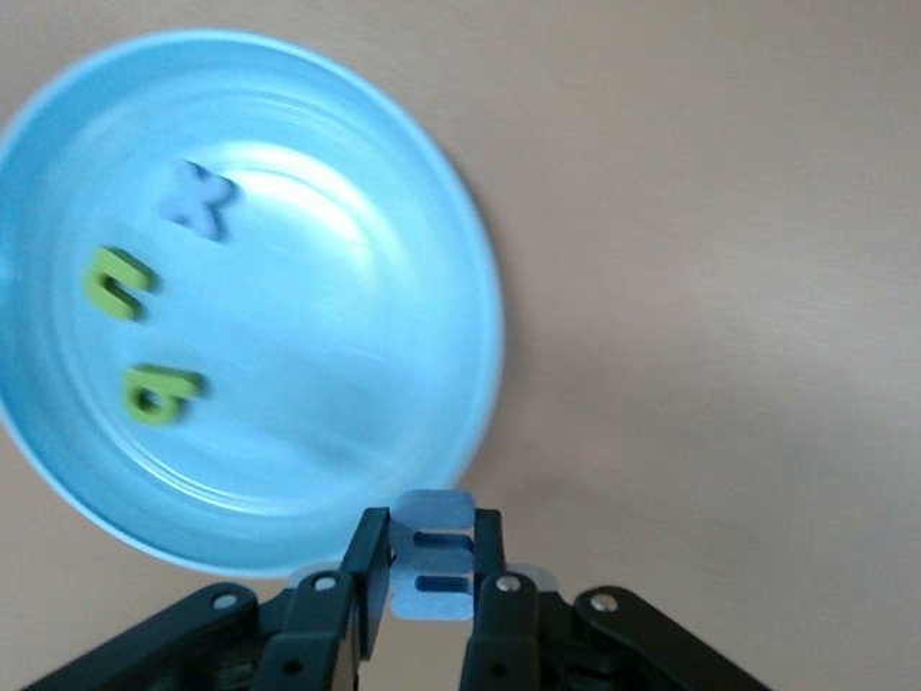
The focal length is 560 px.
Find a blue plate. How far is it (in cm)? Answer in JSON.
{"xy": [331, 317], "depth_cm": 22.1}
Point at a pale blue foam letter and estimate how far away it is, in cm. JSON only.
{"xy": [432, 565], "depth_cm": 15.1}
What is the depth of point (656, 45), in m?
0.198
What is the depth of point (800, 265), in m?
0.209
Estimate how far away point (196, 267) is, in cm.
22.1
